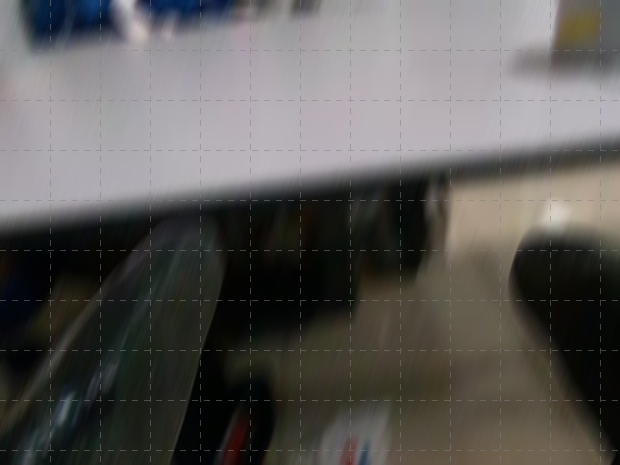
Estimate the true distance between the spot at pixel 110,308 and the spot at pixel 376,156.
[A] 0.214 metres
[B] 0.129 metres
[A] 0.214 metres
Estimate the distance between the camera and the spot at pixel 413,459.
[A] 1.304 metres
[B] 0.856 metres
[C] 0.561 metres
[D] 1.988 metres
[B] 0.856 metres
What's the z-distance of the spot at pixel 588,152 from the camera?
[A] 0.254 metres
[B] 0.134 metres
[A] 0.254 metres
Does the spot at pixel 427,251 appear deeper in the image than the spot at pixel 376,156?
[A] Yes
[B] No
[A] Yes
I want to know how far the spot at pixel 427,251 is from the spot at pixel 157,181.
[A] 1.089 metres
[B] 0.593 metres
[A] 1.089 metres
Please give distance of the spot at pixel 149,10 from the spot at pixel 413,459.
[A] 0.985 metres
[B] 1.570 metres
[A] 0.985 metres
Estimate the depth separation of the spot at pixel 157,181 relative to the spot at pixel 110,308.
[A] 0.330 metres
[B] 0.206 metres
[B] 0.206 metres
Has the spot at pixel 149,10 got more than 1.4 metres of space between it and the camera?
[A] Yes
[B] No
[B] No
